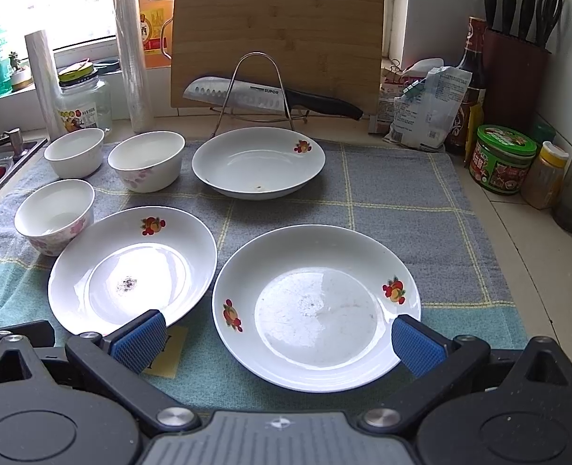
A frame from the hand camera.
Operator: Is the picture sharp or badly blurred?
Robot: Sharp
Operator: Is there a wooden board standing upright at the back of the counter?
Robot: Yes, there is
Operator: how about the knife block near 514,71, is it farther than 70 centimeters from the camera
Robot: no
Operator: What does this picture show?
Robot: White plates and bowls with floral decorations sit on a cloth on a kitchen counter, with a large knife, a wooden board and jars behind them and a black gripper with blue pads in front.
